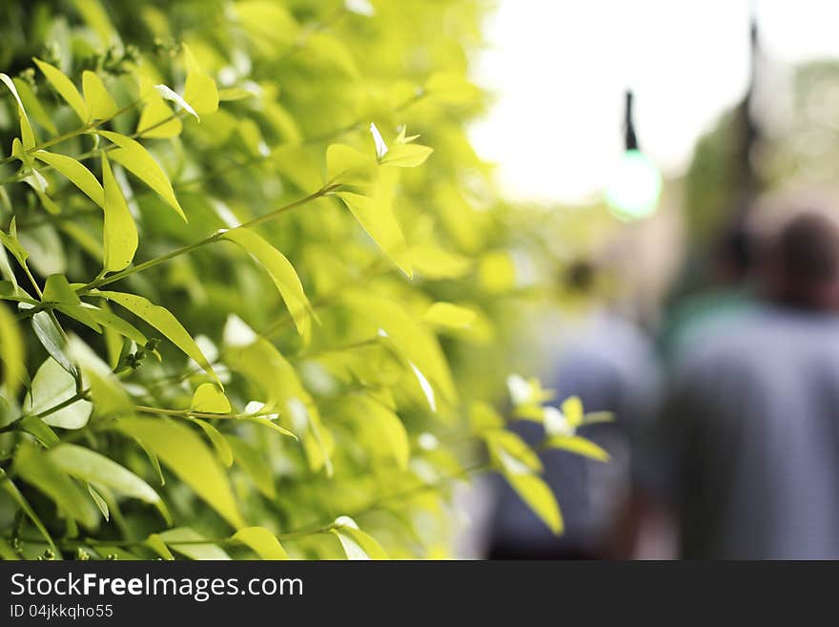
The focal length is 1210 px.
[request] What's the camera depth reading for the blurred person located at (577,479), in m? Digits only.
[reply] 3.53
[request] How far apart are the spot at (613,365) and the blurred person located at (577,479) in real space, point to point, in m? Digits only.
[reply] 0.35
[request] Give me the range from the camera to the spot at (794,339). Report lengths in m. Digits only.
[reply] 2.76
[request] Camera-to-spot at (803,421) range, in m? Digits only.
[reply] 2.71
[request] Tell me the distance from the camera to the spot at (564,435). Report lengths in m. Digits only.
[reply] 1.43
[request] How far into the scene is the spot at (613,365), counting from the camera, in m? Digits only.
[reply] 3.48
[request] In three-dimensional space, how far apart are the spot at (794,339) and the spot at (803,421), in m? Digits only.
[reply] 0.19
